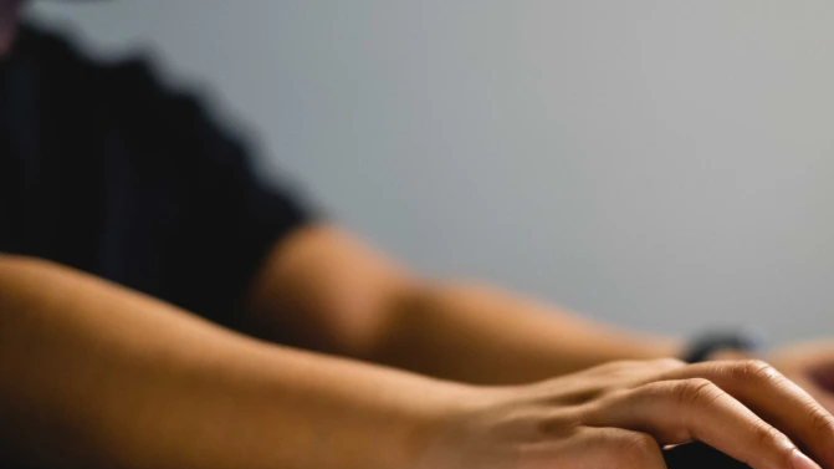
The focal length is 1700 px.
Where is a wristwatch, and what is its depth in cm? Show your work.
Location: (719, 345)
Endpoints: (682, 353), (756, 337)
Span in pixels = √((756 - 682)² + (353 - 337)²) = 76 px
Physical span ≈ 4.0 cm
Depth = focal length · physical span / span in pixels = 1700 · 4.0 / 76 = 89.5 cm
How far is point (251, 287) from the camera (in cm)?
106.3
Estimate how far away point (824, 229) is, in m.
1.325
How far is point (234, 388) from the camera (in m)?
0.655
